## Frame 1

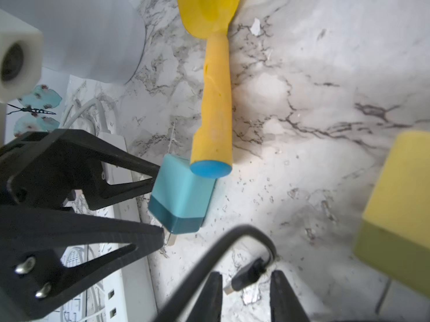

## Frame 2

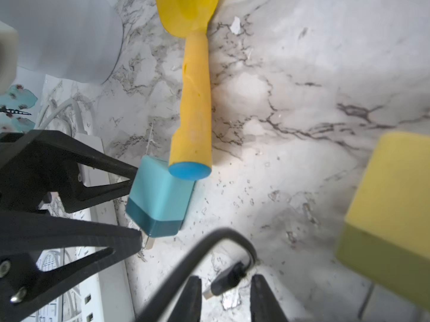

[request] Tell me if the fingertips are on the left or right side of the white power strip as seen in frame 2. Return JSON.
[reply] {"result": "right"}
